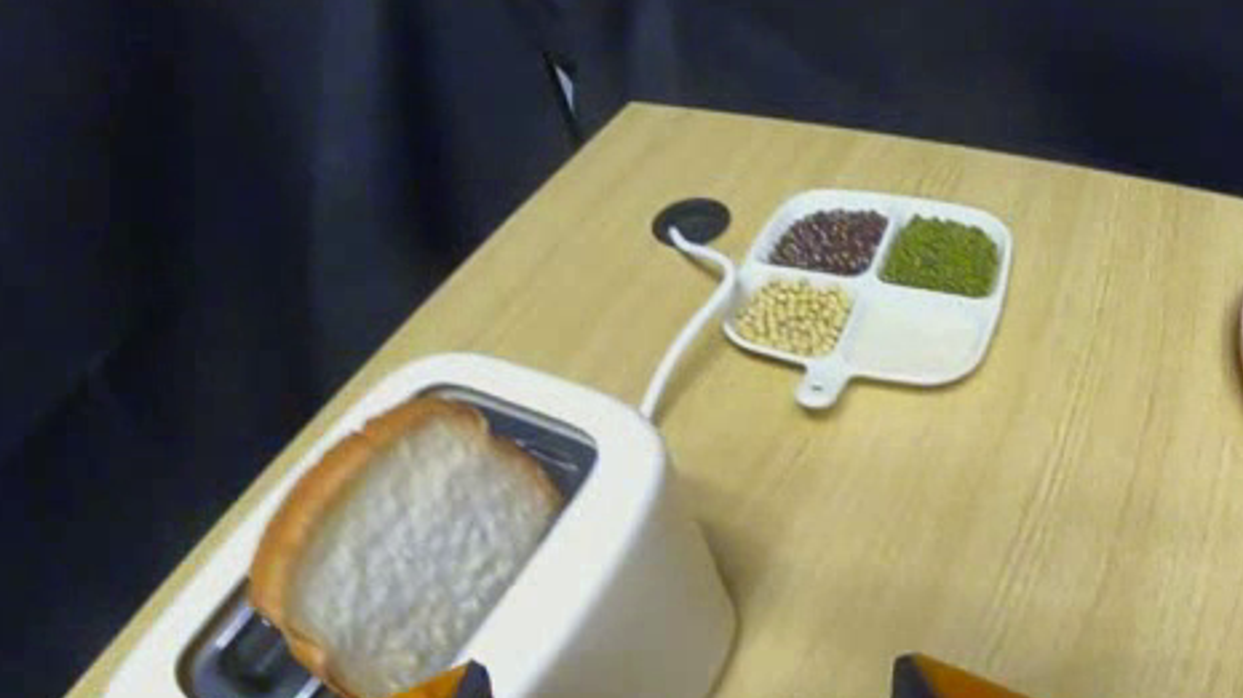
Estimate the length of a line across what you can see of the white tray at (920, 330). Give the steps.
Actual span ≈ 15.3 cm
Edge pixels: (741, 285), (998, 321)
Span in pixels = sqrt((998 - 741)^2 + (321 - 285)^2) = 260 px
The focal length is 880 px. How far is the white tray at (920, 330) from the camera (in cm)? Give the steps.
Depth = focal length * actual span / span in pixels = 880 * 15.3 / 260 = 51.8 cm
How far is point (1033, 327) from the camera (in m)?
0.477
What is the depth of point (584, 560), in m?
0.226
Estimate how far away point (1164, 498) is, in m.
0.375
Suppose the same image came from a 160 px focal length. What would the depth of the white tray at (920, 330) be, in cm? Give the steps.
Depth = focal length * actual span / span in pixels = 160 * 15.3 / 260 = 9.4 cm
